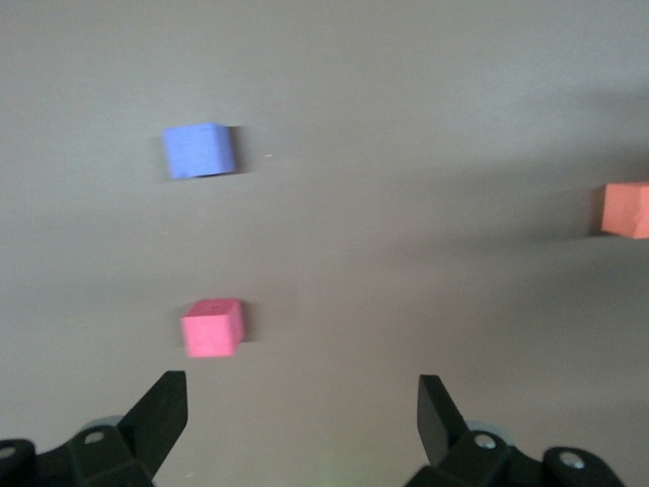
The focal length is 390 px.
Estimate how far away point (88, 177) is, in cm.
52.9
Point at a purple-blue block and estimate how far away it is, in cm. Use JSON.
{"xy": [199, 149], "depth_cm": 46.1}
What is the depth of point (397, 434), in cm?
61.0
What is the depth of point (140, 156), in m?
0.522
